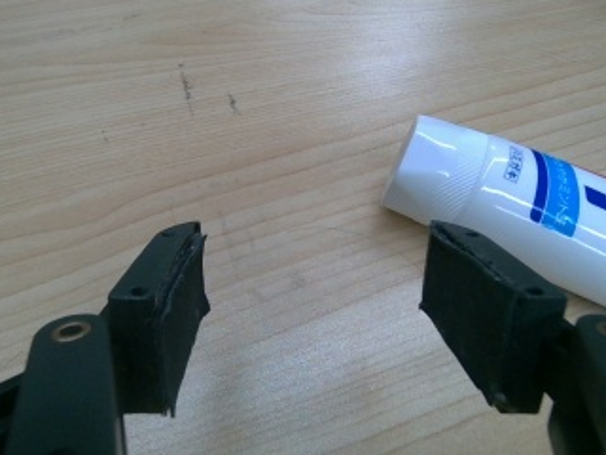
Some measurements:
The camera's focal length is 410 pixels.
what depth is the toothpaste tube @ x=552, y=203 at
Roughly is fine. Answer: ~14 cm.
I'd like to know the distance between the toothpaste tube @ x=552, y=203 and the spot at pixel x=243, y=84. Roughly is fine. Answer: ~15 cm.
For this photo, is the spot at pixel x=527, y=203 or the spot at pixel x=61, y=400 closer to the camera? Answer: The spot at pixel x=61, y=400.
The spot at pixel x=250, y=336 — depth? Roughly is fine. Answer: ~14 cm.
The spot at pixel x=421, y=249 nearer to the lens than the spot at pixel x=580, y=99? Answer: Yes.
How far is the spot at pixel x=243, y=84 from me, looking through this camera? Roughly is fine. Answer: ~21 cm.
